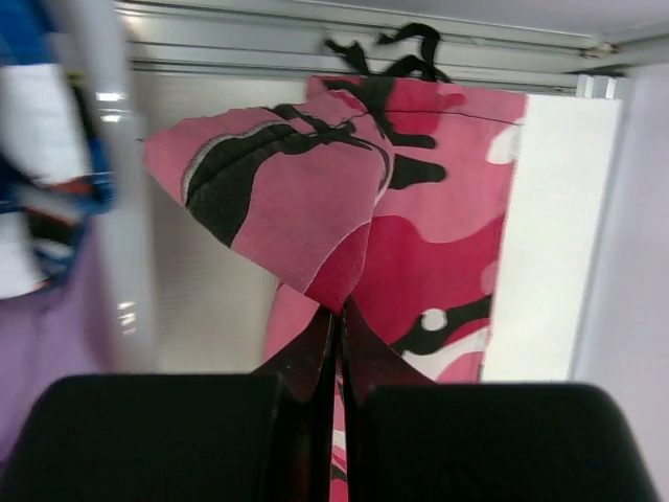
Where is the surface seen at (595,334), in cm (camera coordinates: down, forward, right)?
(9.1, 45.3, 28.5)

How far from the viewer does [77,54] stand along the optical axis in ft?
0.47

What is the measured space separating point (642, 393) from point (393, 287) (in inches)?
11.80

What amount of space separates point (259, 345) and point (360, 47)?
0.755 ft

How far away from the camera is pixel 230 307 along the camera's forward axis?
0.945 ft

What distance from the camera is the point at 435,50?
302 mm

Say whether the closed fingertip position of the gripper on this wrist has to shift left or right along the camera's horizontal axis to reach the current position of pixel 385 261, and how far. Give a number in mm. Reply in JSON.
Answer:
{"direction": "right", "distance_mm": 37}

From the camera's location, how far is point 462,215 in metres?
0.34

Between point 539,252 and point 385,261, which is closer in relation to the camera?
point 385,261

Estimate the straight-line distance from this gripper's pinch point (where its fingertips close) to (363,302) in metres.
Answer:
0.18

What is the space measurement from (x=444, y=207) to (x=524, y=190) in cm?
8.8

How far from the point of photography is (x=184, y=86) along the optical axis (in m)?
0.24

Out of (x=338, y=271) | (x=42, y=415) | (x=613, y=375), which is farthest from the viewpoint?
(x=613, y=375)

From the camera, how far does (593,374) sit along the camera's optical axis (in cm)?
46.0

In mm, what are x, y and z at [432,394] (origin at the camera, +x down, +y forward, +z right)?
(11, 33, 7)

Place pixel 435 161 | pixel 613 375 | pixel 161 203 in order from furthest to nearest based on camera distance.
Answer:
pixel 613 375 > pixel 435 161 > pixel 161 203

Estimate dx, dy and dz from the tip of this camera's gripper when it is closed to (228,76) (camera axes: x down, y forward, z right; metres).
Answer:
(-0.128, 0.103, -0.068)

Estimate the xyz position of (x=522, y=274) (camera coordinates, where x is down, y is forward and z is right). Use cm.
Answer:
(2.1, 39.1, 17.4)

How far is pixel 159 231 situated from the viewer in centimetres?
25.6

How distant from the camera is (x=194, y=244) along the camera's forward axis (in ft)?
0.88

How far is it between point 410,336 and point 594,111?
265 mm

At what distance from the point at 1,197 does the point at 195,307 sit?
16.0 centimetres

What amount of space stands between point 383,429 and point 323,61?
0.958 feet

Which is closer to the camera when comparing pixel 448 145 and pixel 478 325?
pixel 448 145

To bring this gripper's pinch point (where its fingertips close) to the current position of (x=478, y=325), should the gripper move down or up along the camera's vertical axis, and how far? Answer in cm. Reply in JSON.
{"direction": "down", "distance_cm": 4.9}

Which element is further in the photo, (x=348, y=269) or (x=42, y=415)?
(x=348, y=269)

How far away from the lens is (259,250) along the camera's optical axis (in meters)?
0.13
